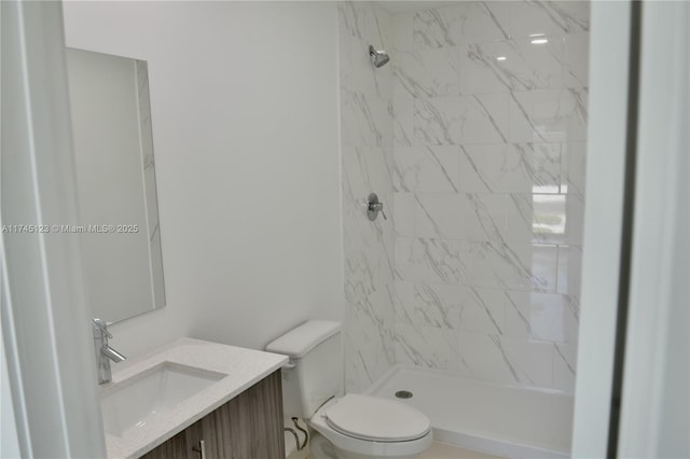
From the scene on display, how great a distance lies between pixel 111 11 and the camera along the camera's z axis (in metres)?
1.63

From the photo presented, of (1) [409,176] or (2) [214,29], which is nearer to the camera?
(2) [214,29]

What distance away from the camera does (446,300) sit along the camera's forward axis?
3.62 meters

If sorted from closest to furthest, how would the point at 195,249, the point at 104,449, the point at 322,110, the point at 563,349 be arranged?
1. the point at 104,449
2. the point at 195,249
3. the point at 322,110
4. the point at 563,349

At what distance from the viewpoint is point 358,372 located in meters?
3.25

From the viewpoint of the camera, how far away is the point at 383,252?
3566 mm

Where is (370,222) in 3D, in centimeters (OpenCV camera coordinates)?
(16, -5, 334)

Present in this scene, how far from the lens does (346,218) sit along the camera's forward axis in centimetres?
303

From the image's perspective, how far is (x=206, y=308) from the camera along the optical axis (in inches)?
81.3

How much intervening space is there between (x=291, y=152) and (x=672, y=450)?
2.25 metres

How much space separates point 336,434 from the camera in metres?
2.28

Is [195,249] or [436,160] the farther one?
[436,160]

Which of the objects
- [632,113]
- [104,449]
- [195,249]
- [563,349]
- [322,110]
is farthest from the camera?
[563,349]

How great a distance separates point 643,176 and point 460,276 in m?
3.21

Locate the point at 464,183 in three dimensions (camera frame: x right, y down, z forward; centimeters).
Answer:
(80, -31, 347)

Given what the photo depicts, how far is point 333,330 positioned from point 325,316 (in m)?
0.35

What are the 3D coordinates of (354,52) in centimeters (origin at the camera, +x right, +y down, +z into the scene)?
(5, -104, 304)

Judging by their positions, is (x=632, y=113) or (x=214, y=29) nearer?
(x=632, y=113)

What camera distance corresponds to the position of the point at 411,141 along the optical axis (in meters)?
3.60

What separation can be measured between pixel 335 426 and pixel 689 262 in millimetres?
2099

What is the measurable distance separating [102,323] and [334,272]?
1559 mm

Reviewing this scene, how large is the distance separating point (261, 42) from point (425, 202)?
5.64ft

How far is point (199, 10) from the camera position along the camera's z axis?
1961mm
